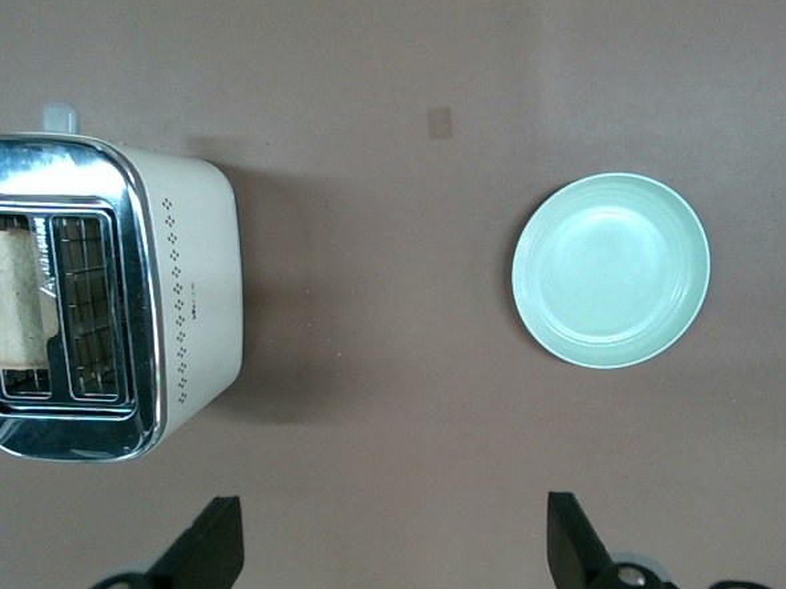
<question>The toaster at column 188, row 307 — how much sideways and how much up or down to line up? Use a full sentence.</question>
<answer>Lining up the fingers on the toaster at column 188, row 307 means moving them 19.0 centimeters left and 4.2 centimeters up.</answer>
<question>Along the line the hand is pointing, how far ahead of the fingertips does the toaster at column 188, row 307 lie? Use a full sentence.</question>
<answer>The approach depth from the fingertips to the toaster at column 188, row 307 is about 26.6 centimeters.</answer>
